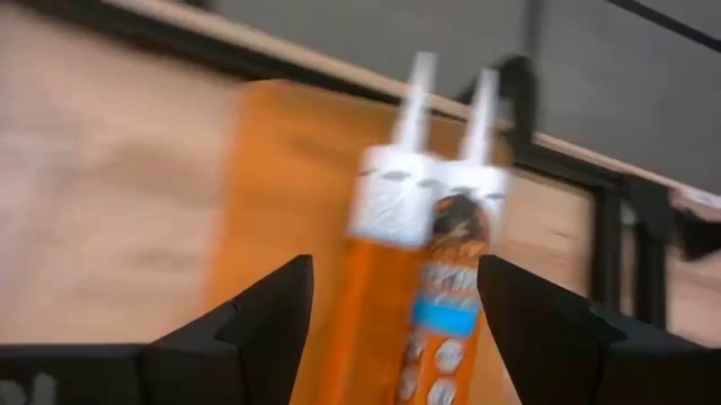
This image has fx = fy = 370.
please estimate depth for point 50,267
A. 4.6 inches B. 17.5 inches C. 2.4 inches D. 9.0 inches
D

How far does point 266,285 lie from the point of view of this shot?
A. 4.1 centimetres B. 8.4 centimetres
B

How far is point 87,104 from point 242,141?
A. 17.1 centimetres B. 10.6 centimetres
B

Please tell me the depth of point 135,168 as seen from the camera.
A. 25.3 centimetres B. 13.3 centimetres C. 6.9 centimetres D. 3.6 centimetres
A

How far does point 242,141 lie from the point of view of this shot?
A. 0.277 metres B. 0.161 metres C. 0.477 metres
A

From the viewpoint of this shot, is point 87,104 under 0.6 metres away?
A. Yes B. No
A

